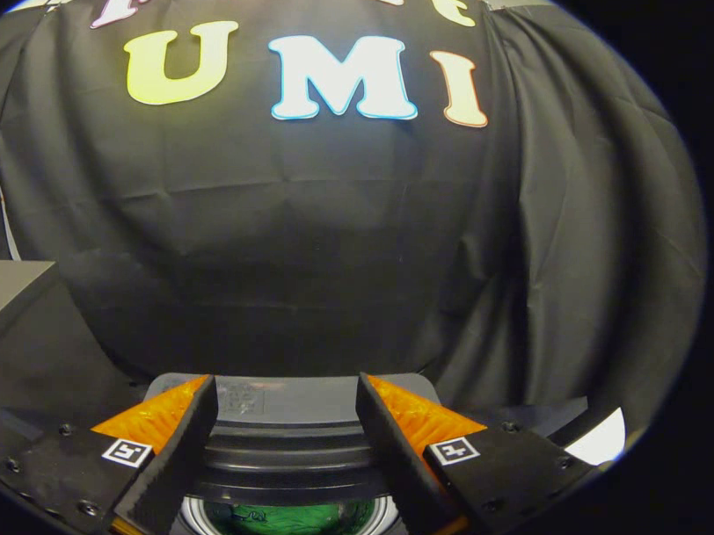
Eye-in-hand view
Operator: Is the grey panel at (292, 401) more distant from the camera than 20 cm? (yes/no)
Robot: yes
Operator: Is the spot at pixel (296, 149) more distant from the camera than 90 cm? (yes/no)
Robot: no
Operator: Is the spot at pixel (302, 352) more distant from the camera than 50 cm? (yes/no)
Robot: yes
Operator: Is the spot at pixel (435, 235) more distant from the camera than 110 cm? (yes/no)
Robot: no
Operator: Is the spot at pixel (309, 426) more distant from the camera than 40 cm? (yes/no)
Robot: no
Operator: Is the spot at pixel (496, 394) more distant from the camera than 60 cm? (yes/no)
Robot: yes
